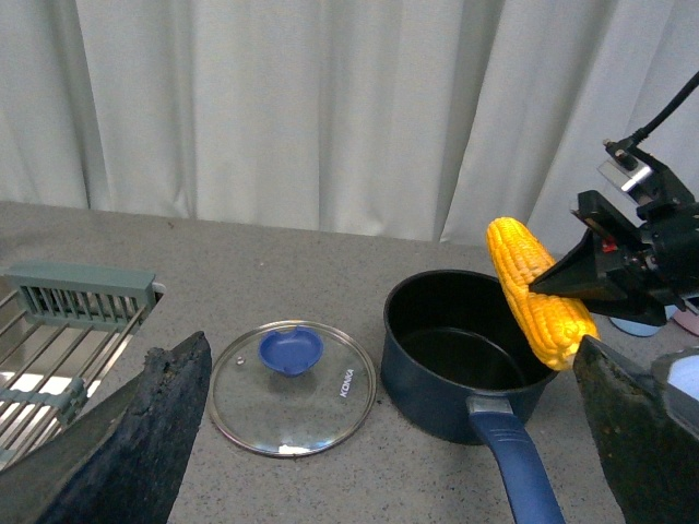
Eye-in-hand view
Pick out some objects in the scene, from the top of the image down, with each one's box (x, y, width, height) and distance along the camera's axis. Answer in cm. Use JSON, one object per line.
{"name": "gray dish rack", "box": [0, 261, 159, 207], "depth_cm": 61.3}
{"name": "dark blue pot", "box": [381, 270, 183, 254], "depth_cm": 48.5}
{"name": "silver pot lid", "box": [209, 321, 168, 136], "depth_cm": 44.5}

